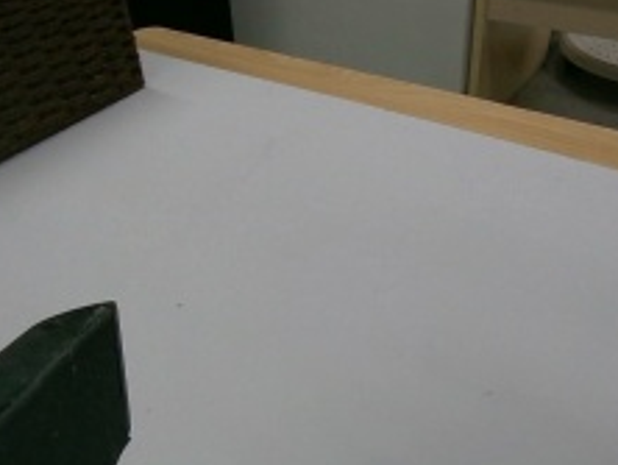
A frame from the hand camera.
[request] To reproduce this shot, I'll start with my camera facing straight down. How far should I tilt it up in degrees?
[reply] Around 53°.
